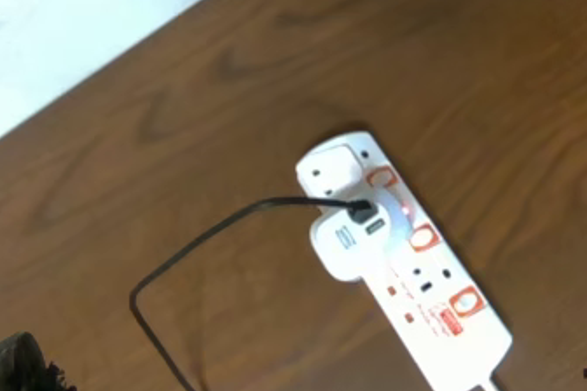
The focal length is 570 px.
How far must the end effector move forward until its tips are level with the white adapter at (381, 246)? (Unit: millimetres) Digits only. -> 264
Could you tell me how far to the left or right the white adapter is from the fingers? (Unit: millimetres) Digits only. Positive means right. -> 46
